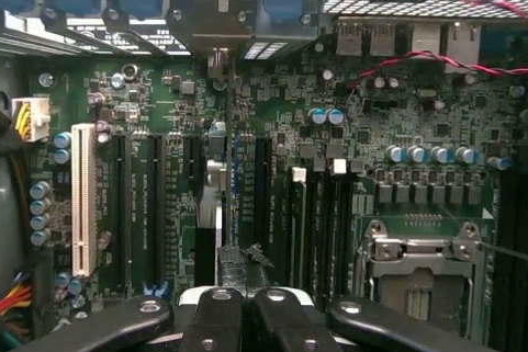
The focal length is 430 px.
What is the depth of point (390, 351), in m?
0.091
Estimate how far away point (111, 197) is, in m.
0.252
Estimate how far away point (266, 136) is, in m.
0.250
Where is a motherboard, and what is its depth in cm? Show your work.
Position in the image: (349, 168)
Edge pixels: (32, 161), (498, 186)
Span in pixels = sqrt((498 - 32)^2 + (186 - 161)^2) = 467 px
Real span: about 27.3 cm
Depth = focal length * real span / span in pixels = 430 * 27.3 / 467 = 25.1 cm
